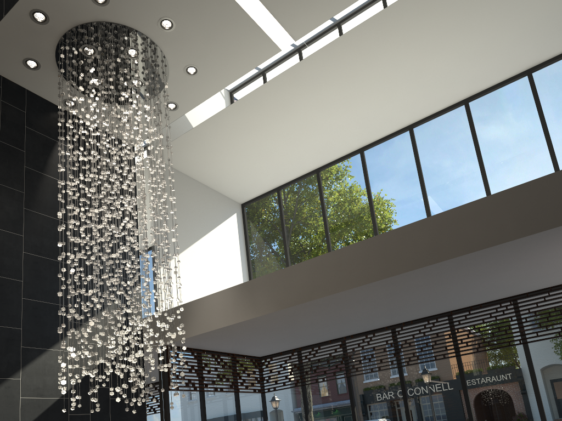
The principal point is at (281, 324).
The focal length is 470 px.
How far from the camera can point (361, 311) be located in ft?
20.3

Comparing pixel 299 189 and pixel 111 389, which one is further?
pixel 299 189

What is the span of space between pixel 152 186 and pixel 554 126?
537 cm

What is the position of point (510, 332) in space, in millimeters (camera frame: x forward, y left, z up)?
(6355, -3077, -113)

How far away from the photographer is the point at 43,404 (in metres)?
5.22

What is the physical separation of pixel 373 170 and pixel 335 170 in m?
0.73

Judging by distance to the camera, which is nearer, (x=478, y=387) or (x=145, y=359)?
(x=145, y=359)

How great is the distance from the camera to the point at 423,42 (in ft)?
19.6

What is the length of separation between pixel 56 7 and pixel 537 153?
6130 millimetres

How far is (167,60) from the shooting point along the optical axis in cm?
579

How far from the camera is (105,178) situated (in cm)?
512

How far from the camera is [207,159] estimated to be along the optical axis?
25.8 feet

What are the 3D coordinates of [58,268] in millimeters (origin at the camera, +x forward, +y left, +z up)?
(5761, 2709, 679)

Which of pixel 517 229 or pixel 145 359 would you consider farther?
pixel 145 359

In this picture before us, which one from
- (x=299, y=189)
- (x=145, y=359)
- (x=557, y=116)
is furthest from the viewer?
(x=299, y=189)

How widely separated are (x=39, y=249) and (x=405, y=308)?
4649 mm

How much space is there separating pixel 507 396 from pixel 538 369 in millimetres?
521

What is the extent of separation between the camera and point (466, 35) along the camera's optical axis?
595 centimetres

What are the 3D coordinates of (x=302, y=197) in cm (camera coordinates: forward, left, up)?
(863, -40, 231)

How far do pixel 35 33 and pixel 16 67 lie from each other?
0.62 meters

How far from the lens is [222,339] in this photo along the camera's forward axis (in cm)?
683

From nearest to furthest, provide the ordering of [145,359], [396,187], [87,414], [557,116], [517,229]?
[517,229] → [145,359] → [87,414] → [557,116] → [396,187]

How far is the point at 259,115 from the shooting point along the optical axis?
274 inches
